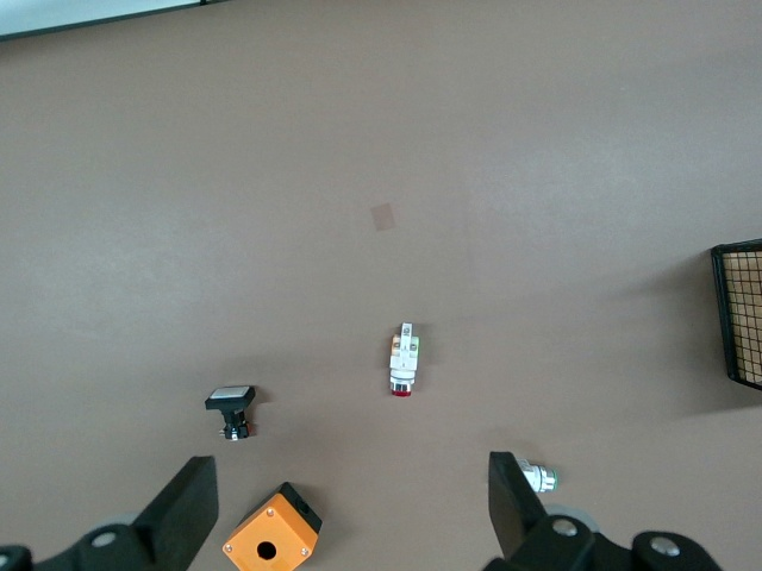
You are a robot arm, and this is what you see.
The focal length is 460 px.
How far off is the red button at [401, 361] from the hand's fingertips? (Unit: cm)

35.4 cm

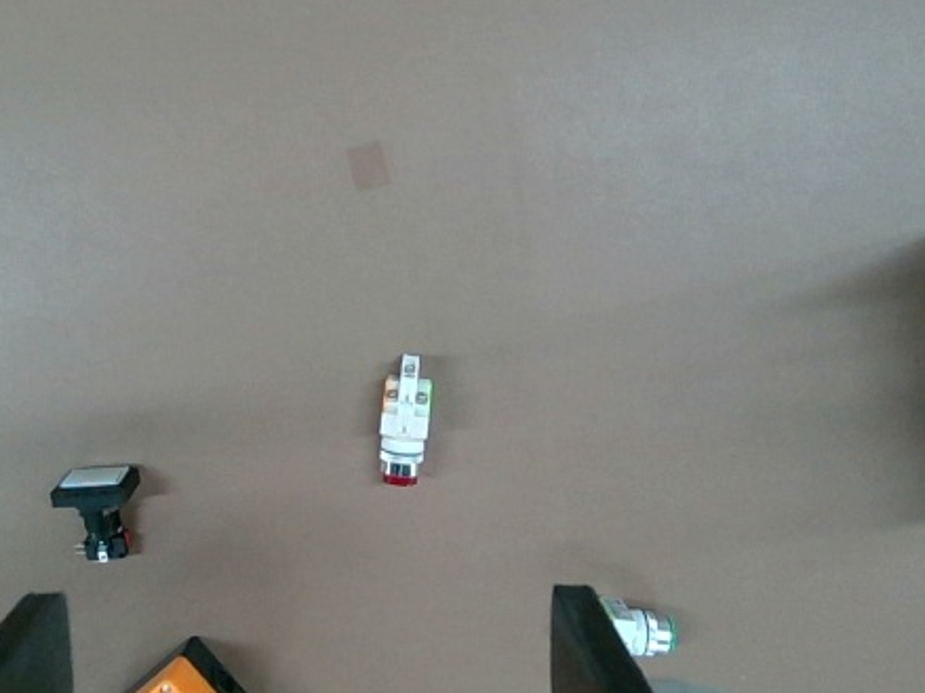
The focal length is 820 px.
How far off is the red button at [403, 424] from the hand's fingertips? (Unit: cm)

35.1 cm

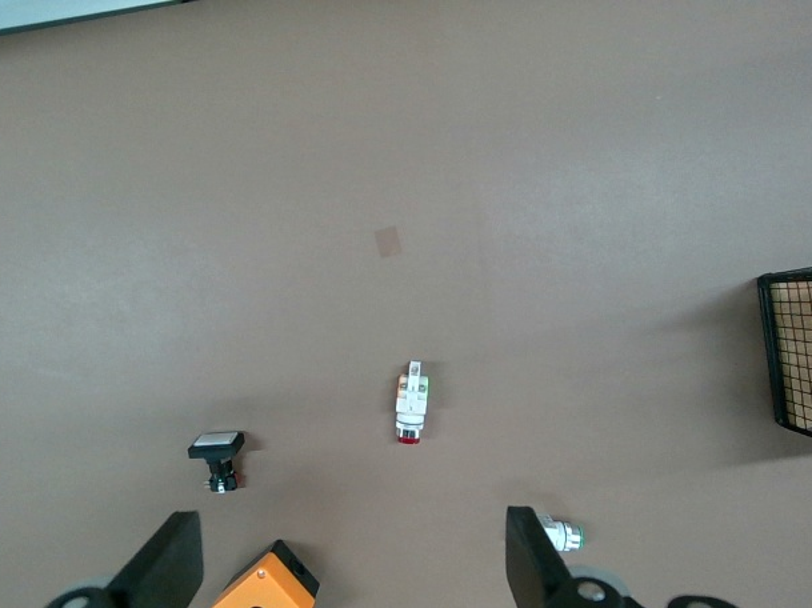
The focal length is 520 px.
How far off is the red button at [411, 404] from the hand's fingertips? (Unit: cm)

35.2 cm

